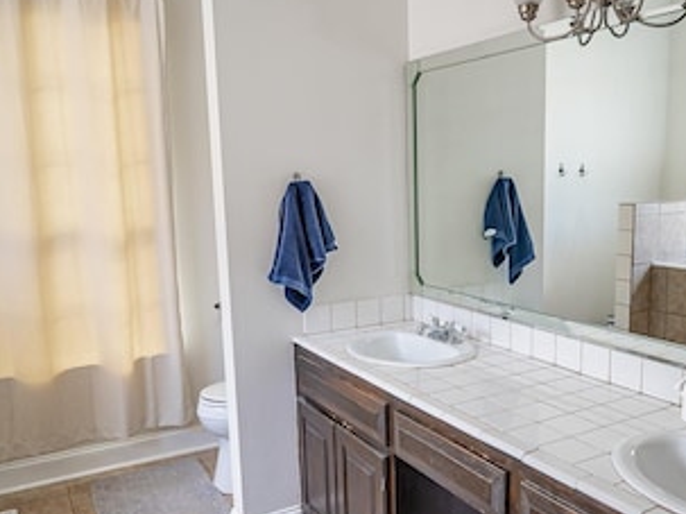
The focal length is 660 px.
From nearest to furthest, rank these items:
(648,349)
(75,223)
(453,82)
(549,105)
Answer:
(648,349) → (549,105) → (453,82) → (75,223)

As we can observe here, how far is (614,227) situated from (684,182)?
237 mm

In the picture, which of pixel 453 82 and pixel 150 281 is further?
pixel 150 281

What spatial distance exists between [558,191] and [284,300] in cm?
114

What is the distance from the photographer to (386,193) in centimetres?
274

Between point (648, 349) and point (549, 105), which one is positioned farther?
point (549, 105)

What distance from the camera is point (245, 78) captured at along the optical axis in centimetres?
247

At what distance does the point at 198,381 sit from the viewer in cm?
364

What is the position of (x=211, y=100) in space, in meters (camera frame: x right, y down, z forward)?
(-0.45, -0.56, 2.47)

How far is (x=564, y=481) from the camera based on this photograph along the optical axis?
133 centimetres

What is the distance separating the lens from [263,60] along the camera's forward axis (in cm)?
249

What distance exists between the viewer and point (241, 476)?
8.64ft

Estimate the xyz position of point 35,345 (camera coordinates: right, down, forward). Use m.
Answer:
(-1.39, 0.41, 3.25)

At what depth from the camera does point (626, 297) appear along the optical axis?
1.79 metres

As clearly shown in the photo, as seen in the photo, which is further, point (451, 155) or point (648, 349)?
point (451, 155)

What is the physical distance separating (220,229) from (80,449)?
5.42ft

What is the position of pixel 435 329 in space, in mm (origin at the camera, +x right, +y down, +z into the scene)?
(367, 278, 2480)

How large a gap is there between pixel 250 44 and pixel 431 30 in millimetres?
693

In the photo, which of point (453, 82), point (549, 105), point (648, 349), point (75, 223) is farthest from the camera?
point (75, 223)

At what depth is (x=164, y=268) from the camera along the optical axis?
11.2 feet

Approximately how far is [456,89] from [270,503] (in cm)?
180

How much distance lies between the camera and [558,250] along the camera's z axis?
2.05 m

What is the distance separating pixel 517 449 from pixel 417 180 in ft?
4.84
